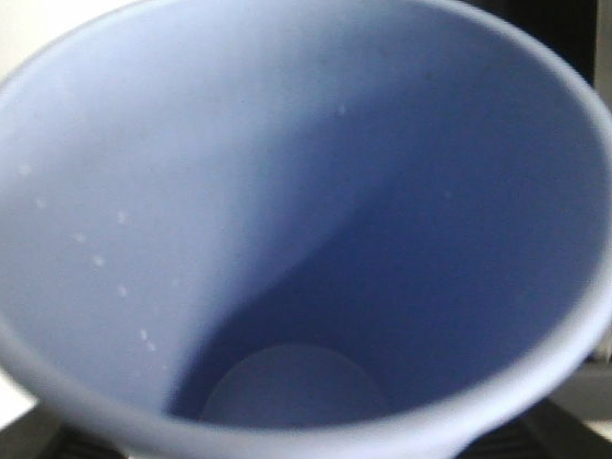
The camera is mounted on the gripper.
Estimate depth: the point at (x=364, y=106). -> 10.2 centimetres
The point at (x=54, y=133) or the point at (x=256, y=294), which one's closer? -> The point at (x=54, y=133)
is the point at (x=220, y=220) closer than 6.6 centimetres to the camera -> No
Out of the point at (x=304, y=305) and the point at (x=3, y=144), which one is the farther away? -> The point at (x=304, y=305)
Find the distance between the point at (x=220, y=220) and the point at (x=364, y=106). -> 4.2 centimetres
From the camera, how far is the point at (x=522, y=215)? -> 7.9 centimetres
